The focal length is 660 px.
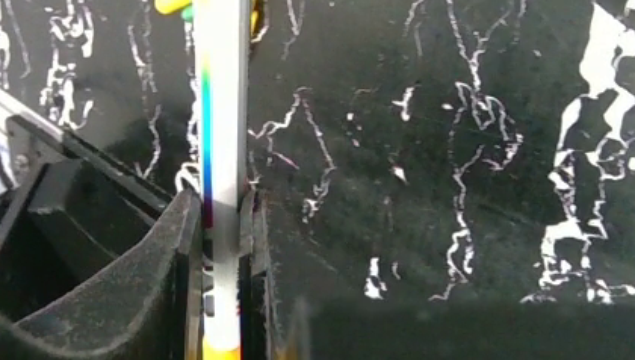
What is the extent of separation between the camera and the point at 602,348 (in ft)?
0.114

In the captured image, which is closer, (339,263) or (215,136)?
(215,136)

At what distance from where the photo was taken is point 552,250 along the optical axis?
0.274 meters

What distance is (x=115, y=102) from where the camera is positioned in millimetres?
422

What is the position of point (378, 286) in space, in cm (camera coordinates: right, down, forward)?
(3.0, 5.3, 34.1)

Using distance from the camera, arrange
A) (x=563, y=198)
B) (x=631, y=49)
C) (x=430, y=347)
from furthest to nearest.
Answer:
(x=563, y=198)
(x=631, y=49)
(x=430, y=347)

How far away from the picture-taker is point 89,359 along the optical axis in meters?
0.044

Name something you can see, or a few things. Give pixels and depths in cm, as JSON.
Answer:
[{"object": "white-barrelled pen", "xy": [221, 136], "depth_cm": 11.0}]

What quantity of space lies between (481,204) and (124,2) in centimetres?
23.5

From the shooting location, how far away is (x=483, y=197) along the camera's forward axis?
283mm

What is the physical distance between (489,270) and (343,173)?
8.0cm

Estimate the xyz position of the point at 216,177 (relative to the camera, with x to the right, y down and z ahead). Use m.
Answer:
(-0.018, -0.001, 0.118)

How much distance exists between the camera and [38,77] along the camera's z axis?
472 millimetres

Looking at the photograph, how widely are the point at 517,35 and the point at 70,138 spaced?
0.349 m

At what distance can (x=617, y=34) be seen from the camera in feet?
0.736

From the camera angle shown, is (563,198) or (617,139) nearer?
(617,139)

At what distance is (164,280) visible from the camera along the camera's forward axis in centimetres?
9.1
